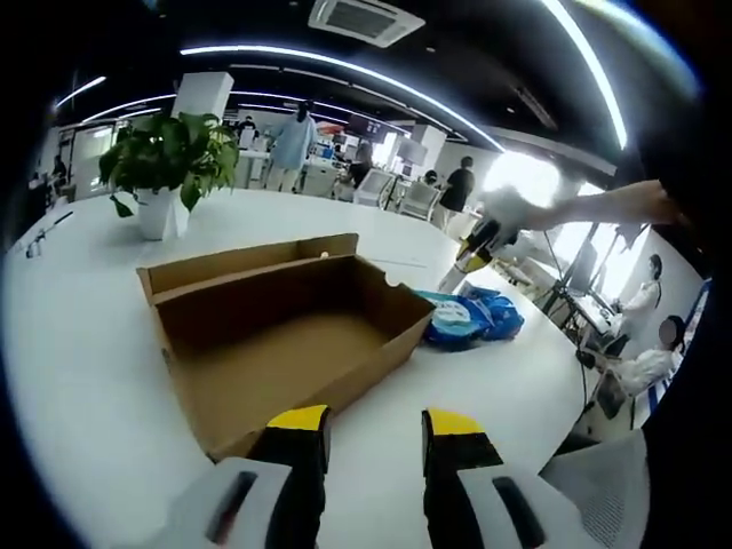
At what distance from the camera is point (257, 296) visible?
0.897ft

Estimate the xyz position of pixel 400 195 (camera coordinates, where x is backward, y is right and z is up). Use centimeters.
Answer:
(-325.6, 34.3, 149.7)

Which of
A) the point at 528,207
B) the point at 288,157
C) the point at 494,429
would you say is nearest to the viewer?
the point at 494,429

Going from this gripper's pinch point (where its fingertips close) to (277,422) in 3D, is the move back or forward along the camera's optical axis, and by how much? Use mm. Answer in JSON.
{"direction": "back", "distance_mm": 42}

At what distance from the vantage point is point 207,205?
0.593 metres

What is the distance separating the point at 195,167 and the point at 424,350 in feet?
1.854

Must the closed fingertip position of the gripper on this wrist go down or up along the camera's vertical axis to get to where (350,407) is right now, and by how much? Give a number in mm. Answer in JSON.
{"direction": "down", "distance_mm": 71}

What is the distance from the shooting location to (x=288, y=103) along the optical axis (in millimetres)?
4054

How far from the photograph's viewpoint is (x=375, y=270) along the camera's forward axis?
1.141 ft

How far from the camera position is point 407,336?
0.270 m

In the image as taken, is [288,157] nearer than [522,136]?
Yes

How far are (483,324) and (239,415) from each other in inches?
16.48

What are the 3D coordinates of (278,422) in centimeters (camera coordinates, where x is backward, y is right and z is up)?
(-8.2, -4.0, -5.0)

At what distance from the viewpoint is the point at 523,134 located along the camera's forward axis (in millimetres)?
2998

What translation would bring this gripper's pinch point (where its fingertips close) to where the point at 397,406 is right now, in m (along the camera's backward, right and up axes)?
(-0.145, 0.027, -0.079)

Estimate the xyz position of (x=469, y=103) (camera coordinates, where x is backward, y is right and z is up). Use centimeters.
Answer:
(-312.6, 170.7, 360.9)

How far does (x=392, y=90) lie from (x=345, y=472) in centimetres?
537.3

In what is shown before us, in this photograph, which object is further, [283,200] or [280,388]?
[283,200]

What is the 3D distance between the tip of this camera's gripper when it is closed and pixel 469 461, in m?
0.070

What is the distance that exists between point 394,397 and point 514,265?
9.424ft

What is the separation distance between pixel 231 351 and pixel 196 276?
16.2cm

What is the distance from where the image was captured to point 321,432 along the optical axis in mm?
81

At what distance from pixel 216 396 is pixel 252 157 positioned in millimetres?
3224

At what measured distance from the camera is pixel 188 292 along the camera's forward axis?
191 mm

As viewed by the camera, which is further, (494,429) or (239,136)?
(239,136)

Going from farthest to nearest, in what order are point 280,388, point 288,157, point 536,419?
point 288,157
point 536,419
point 280,388

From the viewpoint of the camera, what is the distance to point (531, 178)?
3703mm
